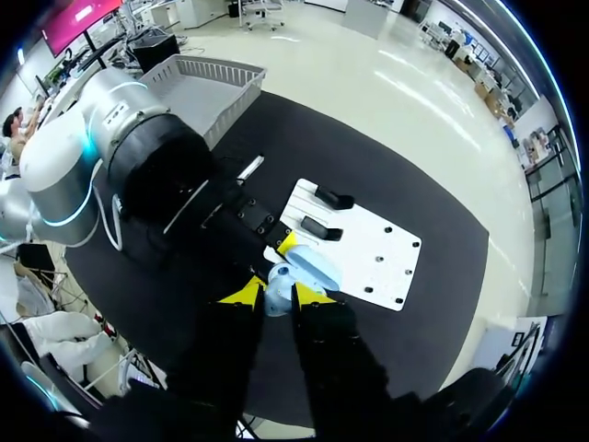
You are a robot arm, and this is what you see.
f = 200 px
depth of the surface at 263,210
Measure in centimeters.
15.7 cm
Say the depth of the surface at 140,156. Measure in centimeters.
7.8 cm
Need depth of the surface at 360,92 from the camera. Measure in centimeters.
47.6 cm
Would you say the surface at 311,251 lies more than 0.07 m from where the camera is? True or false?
True
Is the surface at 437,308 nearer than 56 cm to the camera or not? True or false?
True
